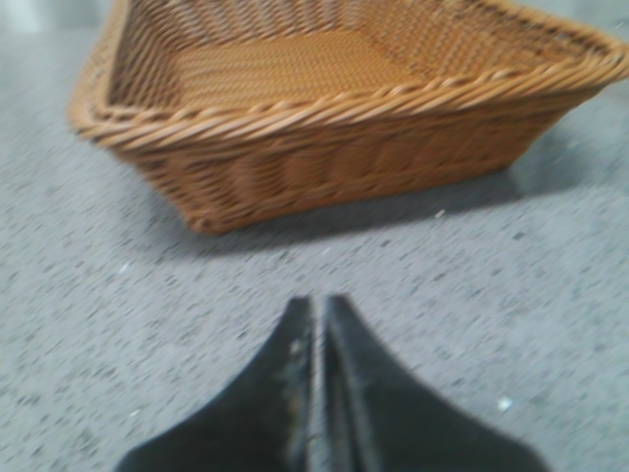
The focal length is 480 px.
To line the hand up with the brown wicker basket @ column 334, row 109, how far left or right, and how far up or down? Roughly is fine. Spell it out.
One centimetre right, five centimetres up
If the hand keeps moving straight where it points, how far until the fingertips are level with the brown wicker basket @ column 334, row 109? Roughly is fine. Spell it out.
Eight centimetres
